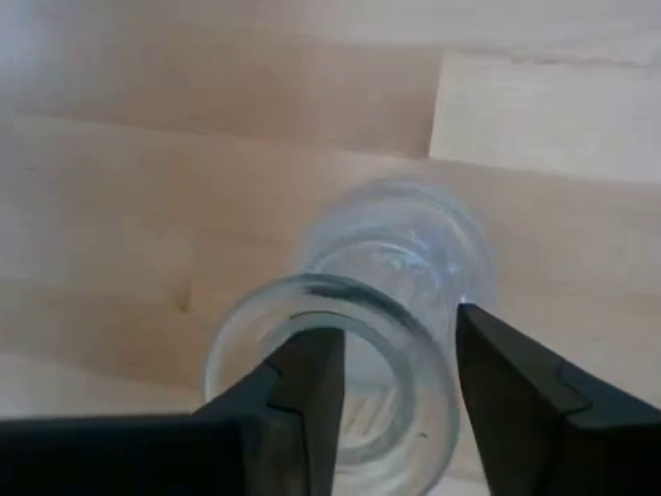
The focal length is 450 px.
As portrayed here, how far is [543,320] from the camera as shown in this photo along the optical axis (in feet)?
0.660

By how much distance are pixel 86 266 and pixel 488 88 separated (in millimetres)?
232

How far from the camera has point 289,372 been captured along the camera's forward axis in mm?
72

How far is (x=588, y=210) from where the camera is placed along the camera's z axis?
0.615 ft

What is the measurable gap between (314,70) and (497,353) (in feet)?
0.564

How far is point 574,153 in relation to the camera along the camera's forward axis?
0.185 metres

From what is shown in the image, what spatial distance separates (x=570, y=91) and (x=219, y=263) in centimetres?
18.5

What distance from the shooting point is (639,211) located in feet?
0.598

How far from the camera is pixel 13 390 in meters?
0.298

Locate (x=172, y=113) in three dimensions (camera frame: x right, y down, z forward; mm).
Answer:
(-79, -67, 232)

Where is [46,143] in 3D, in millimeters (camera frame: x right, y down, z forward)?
(-153, -56, 256)

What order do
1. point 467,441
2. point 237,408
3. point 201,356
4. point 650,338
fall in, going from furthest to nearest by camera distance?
1. point 201,356
2. point 467,441
3. point 650,338
4. point 237,408

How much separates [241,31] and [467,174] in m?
0.125

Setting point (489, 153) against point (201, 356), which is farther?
point (201, 356)

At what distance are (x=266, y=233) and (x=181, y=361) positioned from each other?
92 millimetres

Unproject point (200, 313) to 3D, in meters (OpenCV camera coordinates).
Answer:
(-0.070, 0.035, 0.250)

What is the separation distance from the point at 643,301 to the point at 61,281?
30.5cm

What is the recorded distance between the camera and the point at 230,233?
0.236 metres

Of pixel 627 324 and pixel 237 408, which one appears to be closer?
pixel 237 408

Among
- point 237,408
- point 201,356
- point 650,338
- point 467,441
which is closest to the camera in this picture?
point 237,408

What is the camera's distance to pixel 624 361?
0.639 ft

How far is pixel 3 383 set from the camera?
29.9cm

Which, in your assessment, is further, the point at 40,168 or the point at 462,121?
the point at 40,168
